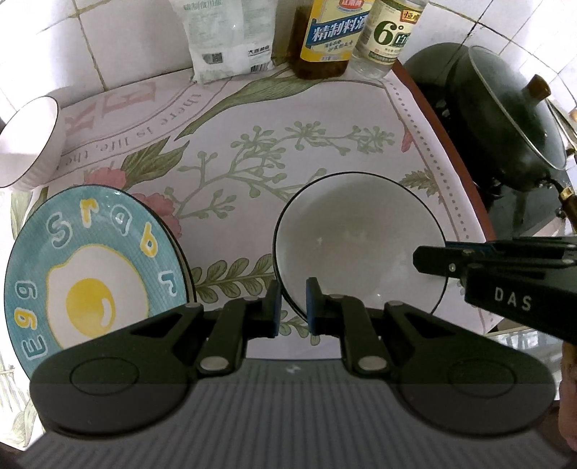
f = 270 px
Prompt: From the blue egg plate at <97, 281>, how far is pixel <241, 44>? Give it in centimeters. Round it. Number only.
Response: 27

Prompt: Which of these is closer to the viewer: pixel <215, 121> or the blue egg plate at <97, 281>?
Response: blue egg plate at <97, 281>

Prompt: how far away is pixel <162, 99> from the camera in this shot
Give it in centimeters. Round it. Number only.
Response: 26

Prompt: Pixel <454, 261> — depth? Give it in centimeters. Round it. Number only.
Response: 14

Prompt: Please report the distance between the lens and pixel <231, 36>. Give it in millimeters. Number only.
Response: 225

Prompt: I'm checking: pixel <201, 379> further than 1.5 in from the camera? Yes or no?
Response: yes

